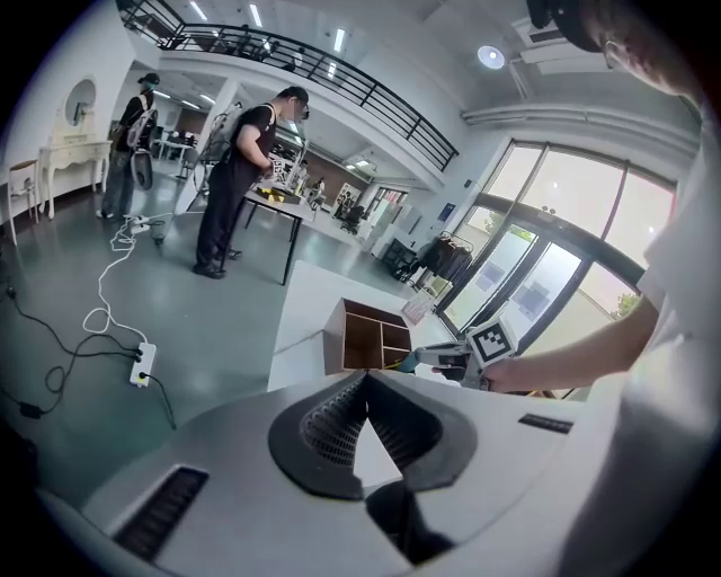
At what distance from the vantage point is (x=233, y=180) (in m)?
0.843

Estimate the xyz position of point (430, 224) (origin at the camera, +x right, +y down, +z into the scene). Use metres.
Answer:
(1.670, -1.537, 3.857)

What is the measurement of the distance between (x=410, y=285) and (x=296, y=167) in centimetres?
376.3

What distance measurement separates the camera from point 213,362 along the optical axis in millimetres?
782

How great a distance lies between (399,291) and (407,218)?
2095 mm

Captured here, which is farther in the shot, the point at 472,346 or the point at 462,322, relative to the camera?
the point at 462,322

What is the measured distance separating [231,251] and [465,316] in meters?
3.715

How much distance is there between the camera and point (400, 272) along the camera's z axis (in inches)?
153.77

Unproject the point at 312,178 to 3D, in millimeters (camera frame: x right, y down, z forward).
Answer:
(-1671, -3680, 5055)

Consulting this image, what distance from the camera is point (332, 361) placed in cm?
32.5

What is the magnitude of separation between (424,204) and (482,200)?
154.3 cm

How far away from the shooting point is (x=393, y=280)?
3.875 metres

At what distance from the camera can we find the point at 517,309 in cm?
213.3

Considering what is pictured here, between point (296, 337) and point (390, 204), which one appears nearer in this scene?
point (296, 337)

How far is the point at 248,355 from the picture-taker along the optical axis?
0.958m

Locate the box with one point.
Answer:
[364,339]

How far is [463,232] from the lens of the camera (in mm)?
3434

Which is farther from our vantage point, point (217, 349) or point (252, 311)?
point (252, 311)
